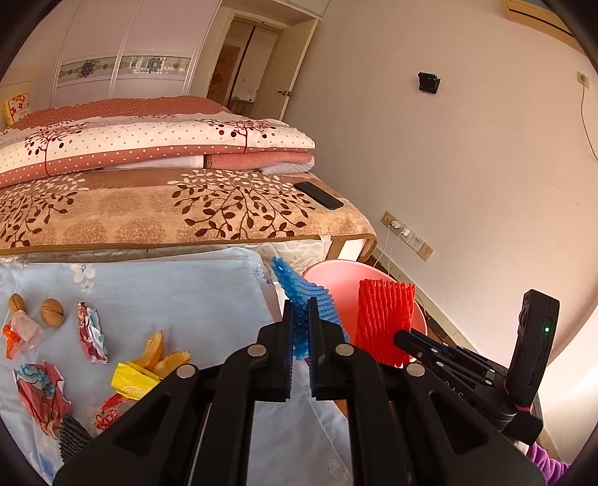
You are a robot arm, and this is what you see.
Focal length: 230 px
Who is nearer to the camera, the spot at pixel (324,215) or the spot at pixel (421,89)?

The spot at pixel (324,215)

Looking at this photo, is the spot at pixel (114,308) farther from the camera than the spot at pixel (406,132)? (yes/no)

No

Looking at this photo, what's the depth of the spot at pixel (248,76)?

268.0 cm

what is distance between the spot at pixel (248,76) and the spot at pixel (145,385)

372.7 cm

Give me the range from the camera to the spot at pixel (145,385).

14.1 cm

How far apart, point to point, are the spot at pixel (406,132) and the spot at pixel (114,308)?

161.7 cm

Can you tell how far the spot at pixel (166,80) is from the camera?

157.4 cm

